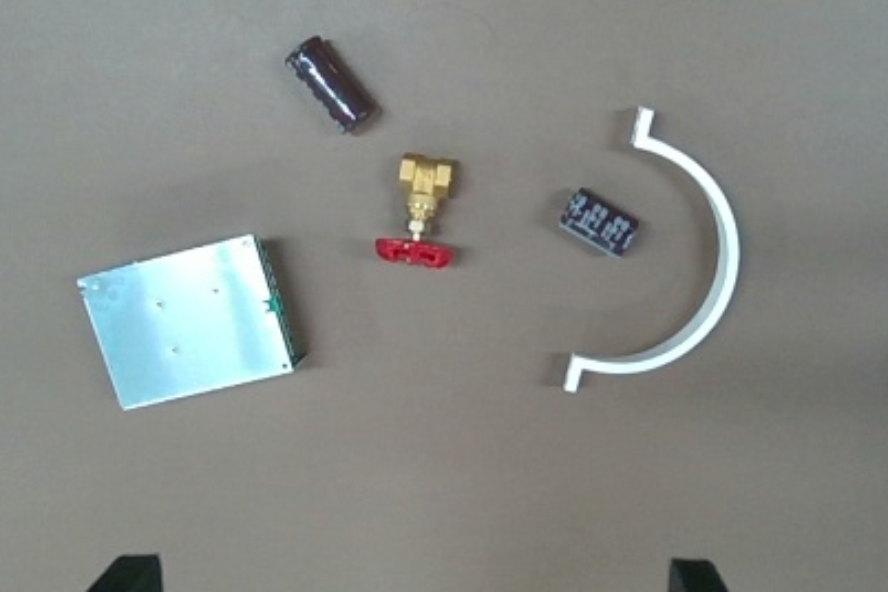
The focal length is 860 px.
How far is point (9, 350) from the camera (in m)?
0.64
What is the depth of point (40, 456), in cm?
65.3
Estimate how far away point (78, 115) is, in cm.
59.9
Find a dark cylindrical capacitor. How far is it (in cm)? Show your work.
Position in the image: (336, 87)
Edge pixels: (300, 44), (364, 123)
Size in pixels = sqrt((364 - 300)**2 + (123 - 44)**2) = 102 px
Real size ~ 6.6 cm
Distance from the camera = focal length * real size / size in pixels = 860 * 6.6 / 102 = 55.6 cm
